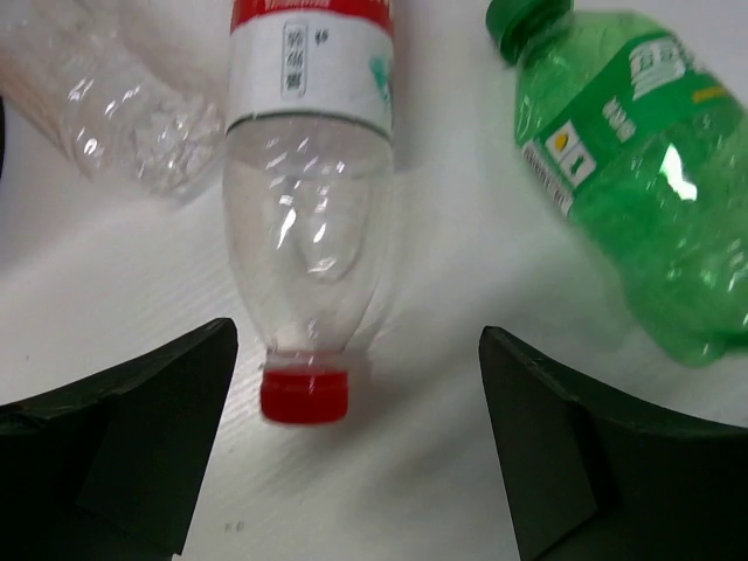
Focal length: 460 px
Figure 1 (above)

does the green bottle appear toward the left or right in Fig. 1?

right

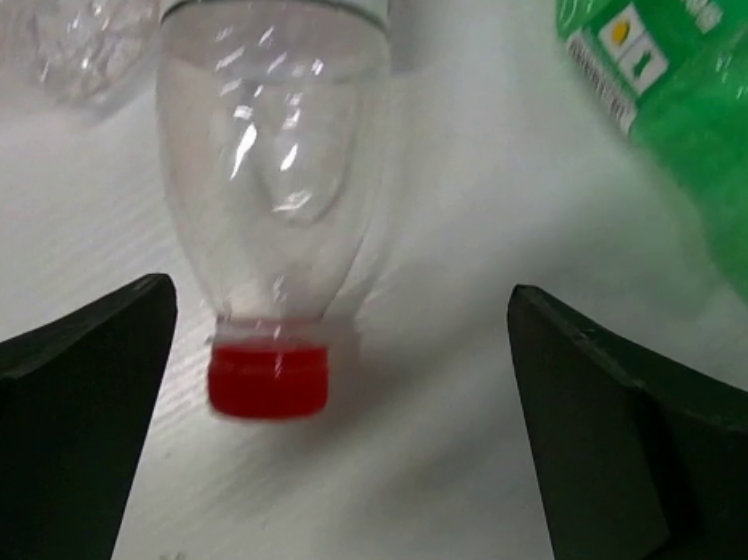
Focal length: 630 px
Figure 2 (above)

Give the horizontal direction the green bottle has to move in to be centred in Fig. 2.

left

